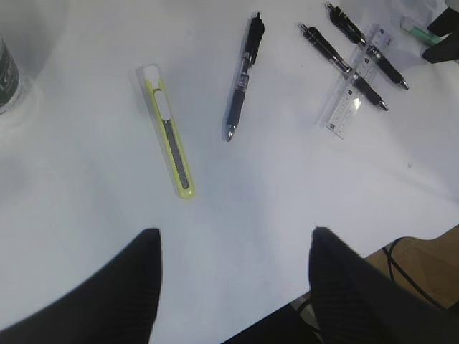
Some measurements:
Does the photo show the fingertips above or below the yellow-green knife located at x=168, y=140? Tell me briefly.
The fingertips appear below the yellow-green knife located at x=168, y=140 in the photo.
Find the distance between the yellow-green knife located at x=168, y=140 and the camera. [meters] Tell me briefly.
0.329 m.
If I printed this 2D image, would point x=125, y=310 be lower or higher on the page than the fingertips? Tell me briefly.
In the 2D image, point x=125, y=310 appears lower than the fingertips.
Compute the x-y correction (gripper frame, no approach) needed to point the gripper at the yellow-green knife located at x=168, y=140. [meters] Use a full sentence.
Move the gripper 0.061 m to the left and 0.028 m down.
